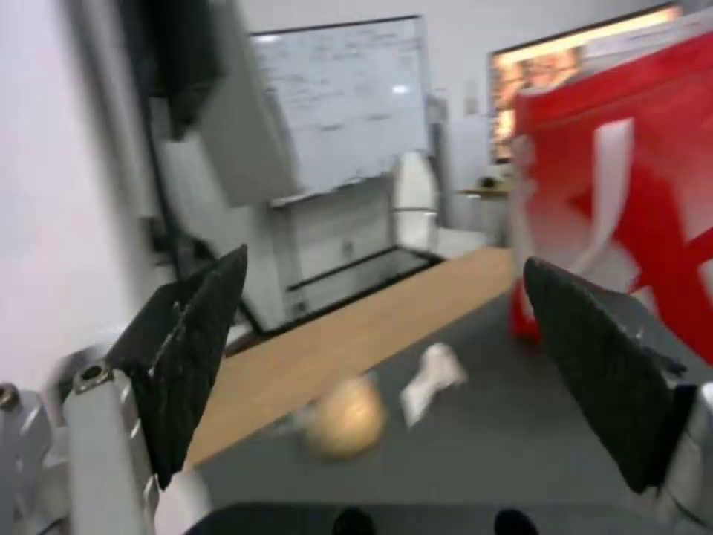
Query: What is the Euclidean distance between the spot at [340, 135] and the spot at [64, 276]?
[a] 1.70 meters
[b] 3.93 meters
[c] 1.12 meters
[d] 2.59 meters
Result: d
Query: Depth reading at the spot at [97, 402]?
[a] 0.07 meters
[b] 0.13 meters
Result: a
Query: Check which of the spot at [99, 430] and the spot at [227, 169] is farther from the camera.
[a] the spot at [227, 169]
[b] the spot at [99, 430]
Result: a
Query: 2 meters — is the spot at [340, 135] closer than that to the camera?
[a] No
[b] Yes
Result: a
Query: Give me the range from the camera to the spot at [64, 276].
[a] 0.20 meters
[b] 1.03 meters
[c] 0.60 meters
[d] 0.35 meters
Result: c
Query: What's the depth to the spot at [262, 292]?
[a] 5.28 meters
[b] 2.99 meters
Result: b
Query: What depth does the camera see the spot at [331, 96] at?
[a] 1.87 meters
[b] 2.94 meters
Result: b
